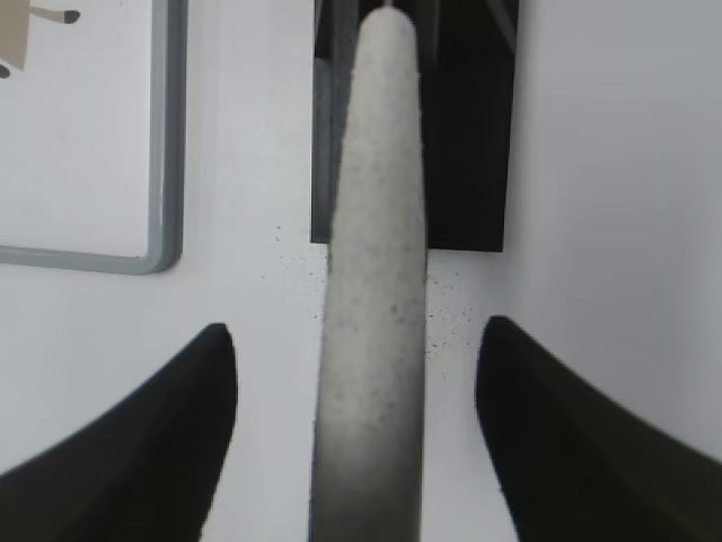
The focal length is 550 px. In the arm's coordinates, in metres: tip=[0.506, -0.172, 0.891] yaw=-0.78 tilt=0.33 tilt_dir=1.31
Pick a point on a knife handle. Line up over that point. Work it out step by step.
Knife handle: pixel (372, 294)
Where the gripper would land: (357, 366)
Error right in the picture: about 0.006 m
Error up in the picture: about 0.023 m
Picture right, in the arm's axes = (cos(yaw), sin(yaw)) = (cos(-0.78), sin(-0.78)) = (0.711, -0.703)
Picture up, in the arm's axes = (-sin(yaw), cos(yaw)) = (0.703, 0.711)
Move = error right * picture right + error up * picture up = 0.006 * (0.711, -0.703) + 0.023 * (0.703, 0.711) = (0.020, 0.012) m
New position = tip + move = (0.506, -0.172) + (0.020, 0.012) = (0.526, -0.160) m
Distance to move = sqrt(0.020^2 + 0.012^2) = 0.023 m
Already lined up (within 0.02 m)? 0.023 >= 0.02, so no
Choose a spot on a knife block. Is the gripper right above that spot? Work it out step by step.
Knife block: pixel (469, 125)
Where the gripper would land: (357, 366)
Error right in the picture: about 0.026 m
Error up in the picture: about 0.060 m
Picture right, in the arm's axes = (cos(yaw), sin(yaw)) = (cos(-0.78), sin(-0.78)) = (0.711, -0.703)
Picture up, in the arm's axes = (-sin(yaw), cos(yaw)) = (0.703, 0.711)
Move = error right * picture right + error up * picture up = 0.026 * (0.711, -0.703) + 0.060 * (0.703, 0.711) = (0.061, 0.024) m
New position = tip + move = (0.506, -0.172) + (0.061, 0.024) = (0.567, -0.148) m
Distance to move = sqrt(0.061^2 + 0.024^2) = 0.066 m
Lined up (within 0.02 m)? 0.066 >= 0.02, so no
